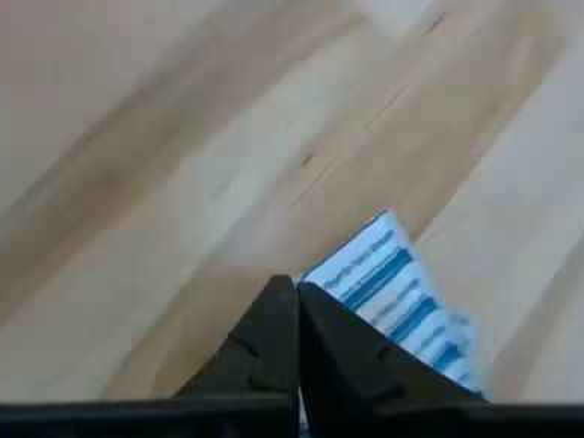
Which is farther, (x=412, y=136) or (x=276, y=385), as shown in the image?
(x=412, y=136)

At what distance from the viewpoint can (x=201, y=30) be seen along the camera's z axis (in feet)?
0.431

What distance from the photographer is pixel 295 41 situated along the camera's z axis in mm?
139

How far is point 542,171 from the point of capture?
0.534 ft

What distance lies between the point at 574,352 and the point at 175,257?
0.132m

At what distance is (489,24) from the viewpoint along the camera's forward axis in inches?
6.24

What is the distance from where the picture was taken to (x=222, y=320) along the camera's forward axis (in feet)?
0.431

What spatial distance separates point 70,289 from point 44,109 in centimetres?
4.6

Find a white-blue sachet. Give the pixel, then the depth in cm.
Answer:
(391,290), 14.5 cm

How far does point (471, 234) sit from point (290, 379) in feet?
0.351

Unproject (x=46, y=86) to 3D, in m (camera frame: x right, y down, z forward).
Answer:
(-0.063, -0.034, 0.119)

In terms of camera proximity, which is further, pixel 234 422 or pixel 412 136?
pixel 412 136

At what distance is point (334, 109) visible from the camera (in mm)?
142

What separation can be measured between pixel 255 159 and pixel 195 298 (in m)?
0.041

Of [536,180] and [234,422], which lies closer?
[234,422]

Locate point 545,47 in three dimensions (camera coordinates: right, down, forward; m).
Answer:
(0.082, -0.056, 0.164)

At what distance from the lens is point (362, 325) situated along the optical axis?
0.272ft

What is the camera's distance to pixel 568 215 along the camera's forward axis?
16.5 cm
